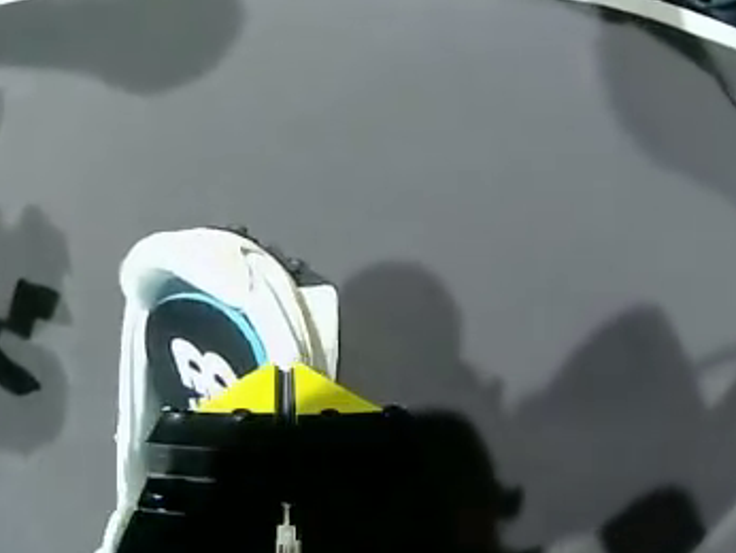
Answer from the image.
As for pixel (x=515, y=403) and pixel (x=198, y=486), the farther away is pixel (x=515, y=403).
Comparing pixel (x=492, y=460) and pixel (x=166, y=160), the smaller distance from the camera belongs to pixel (x=492, y=460).
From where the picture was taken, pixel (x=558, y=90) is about 28.2 centimetres away.
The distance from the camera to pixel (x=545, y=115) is 27.8 centimetres.
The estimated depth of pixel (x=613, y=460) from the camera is 22.7 centimetres.
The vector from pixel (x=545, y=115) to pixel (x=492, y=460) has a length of 22.0 centimetres.
